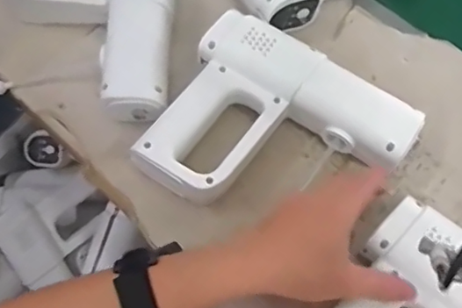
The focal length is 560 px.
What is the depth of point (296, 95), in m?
0.48
